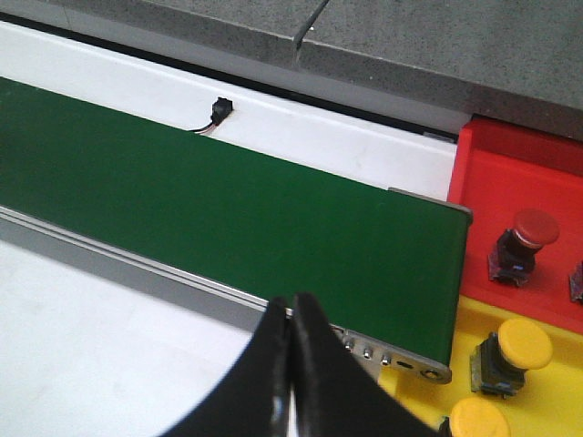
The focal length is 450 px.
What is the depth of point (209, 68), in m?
0.635
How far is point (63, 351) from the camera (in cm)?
38.4
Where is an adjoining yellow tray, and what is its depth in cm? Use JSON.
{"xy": [545, 409], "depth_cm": 36.4}
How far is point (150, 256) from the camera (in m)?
0.368
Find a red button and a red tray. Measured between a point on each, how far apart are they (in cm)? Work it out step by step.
Red button: pixel (535, 225), depth: about 38.9 cm
Red tray: pixel (511, 168), depth: about 54.0 cm
Difference across the image: about 8.2 cm
Depth difference = 54.0 - 38.9 = 15.1 cm
Total distance = sqrt(difference across the image^2 + depth difference^2) = sqrt(8.2^2 + 15.1^2) = 17.2 cm
